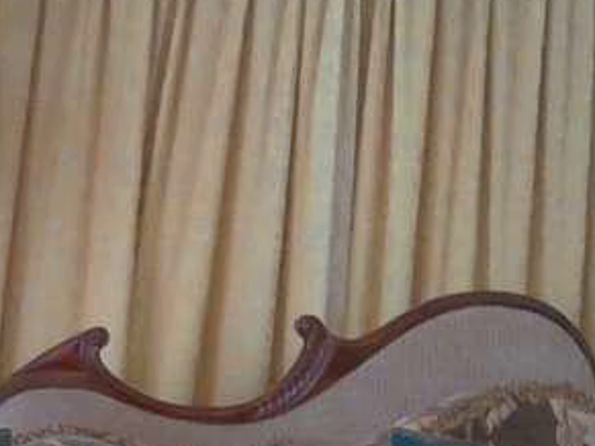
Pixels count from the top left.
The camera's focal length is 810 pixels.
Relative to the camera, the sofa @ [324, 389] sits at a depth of 214.2 centimetres.
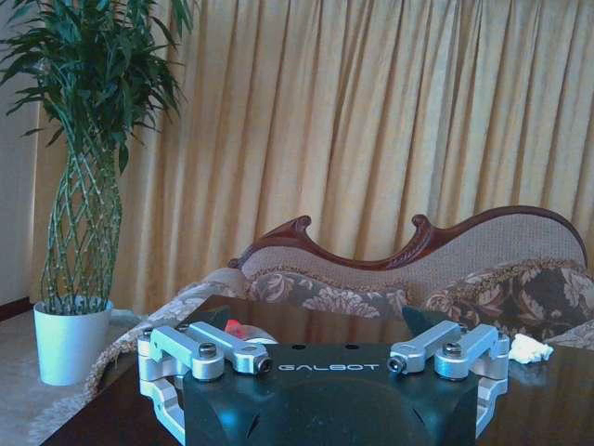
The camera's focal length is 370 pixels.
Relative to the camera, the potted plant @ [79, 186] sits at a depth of 167.1 centimetres.
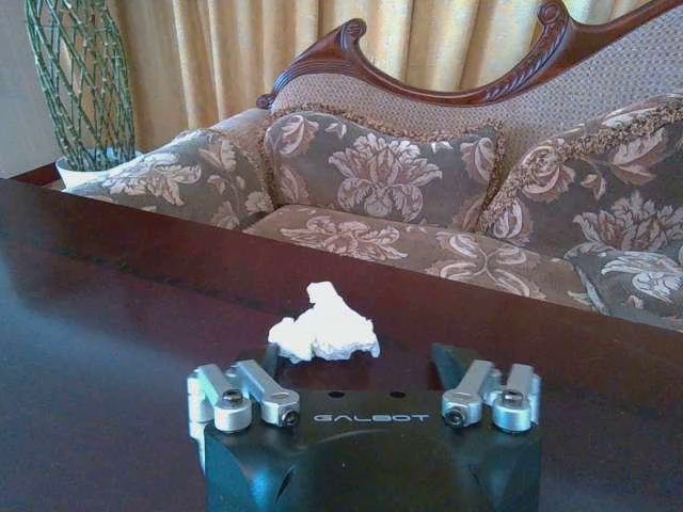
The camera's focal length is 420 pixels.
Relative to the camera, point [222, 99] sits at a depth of 208.0 centimetres.
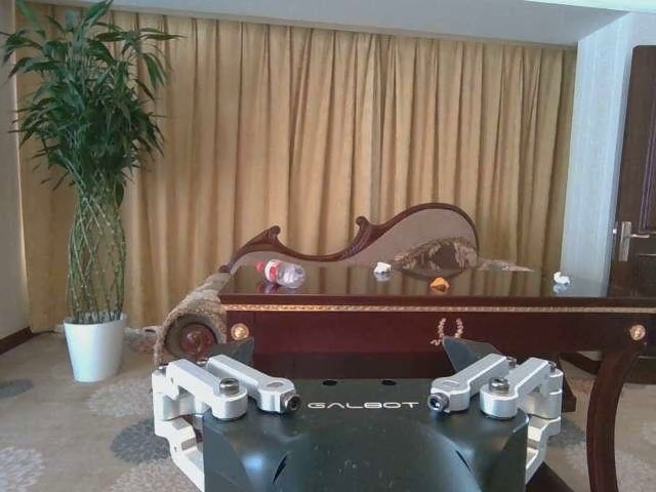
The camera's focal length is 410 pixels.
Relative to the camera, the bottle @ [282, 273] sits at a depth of 105.1 centimetres.
